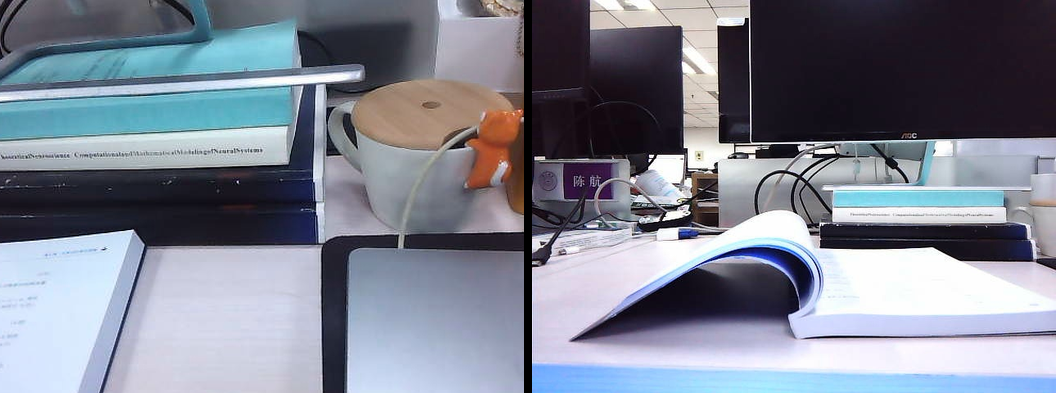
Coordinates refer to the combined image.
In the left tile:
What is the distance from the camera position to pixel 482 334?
23.3 cm

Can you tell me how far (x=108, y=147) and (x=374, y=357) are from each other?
242mm

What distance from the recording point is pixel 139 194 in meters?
0.354

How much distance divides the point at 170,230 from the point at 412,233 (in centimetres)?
17.4

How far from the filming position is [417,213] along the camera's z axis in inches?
12.89

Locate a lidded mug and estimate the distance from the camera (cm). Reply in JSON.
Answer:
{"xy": [394, 177], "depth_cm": 31.9}

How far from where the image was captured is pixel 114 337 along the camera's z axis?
28.1 cm

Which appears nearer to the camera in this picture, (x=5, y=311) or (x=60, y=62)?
(x=5, y=311)

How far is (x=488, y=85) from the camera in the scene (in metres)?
0.371

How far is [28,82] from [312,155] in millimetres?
241

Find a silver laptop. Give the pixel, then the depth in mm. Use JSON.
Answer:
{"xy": [471, 358], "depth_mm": 223}

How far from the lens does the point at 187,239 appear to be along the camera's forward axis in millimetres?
356

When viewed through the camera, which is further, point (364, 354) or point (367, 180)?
point (367, 180)

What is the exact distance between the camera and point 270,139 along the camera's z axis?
1.132ft

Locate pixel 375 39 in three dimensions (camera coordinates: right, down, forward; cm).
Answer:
(12.5, -17.3, 54.5)

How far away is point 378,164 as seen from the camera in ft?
1.063

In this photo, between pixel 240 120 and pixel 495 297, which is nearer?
pixel 495 297

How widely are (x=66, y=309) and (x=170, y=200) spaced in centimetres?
10.4

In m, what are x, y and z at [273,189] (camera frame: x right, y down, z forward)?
(0.009, -0.004, 0.340)
